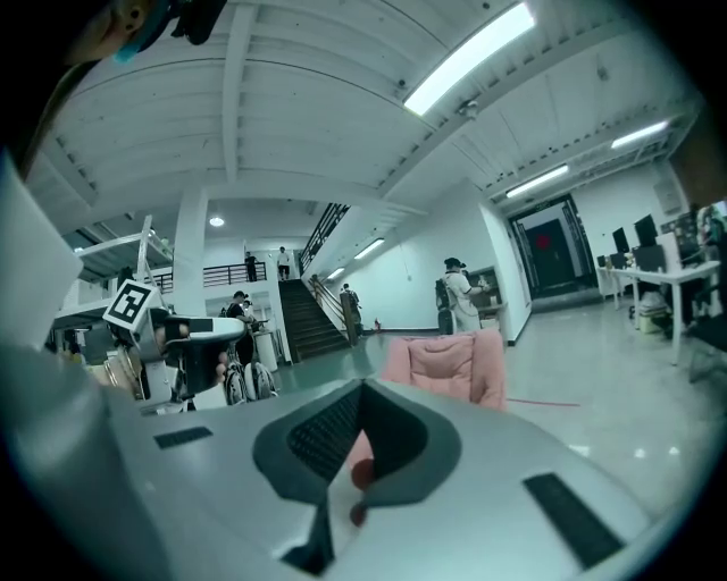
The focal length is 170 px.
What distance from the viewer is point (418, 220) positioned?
3235mm

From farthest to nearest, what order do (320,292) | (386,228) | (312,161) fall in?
(320,292)
(386,228)
(312,161)

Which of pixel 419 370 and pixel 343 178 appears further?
pixel 343 178

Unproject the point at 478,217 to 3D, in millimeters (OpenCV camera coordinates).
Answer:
(1779, -1182, 2270)

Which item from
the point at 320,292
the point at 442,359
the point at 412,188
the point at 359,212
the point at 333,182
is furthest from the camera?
the point at 320,292

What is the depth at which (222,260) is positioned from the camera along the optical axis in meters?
4.98

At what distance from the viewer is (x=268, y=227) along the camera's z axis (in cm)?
488.3

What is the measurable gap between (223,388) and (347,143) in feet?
9.17

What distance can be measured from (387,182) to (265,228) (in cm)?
446.3

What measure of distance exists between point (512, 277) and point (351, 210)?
123.57 inches

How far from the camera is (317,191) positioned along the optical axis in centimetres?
186.5

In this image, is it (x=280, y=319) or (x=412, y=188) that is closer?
(x=412, y=188)

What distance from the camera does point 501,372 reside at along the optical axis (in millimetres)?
529

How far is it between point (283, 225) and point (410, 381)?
5737 mm

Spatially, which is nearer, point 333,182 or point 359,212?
point 333,182

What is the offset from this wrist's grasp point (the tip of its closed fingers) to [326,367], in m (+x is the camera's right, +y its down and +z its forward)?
(-0.640, 1.198, 2.590)

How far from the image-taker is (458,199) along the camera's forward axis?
2.49 meters

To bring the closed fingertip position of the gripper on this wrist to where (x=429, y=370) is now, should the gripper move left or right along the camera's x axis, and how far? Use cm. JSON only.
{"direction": "right", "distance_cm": 34.8}

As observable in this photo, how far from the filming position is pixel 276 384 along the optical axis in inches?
82.54

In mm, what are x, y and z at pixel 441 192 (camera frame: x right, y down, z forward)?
(1339, -1770, 2621)

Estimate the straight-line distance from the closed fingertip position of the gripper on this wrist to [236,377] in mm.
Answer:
1982

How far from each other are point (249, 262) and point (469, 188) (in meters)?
6.85

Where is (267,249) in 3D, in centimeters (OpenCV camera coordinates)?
(-347.2, -154.8, 550.6)

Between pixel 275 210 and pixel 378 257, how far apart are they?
3.35 m

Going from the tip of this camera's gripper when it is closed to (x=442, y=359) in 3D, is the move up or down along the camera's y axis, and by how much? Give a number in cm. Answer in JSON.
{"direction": "down", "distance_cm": 28.6}

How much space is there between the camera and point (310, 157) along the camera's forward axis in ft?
5.14

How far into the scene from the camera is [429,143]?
1492 millimetres
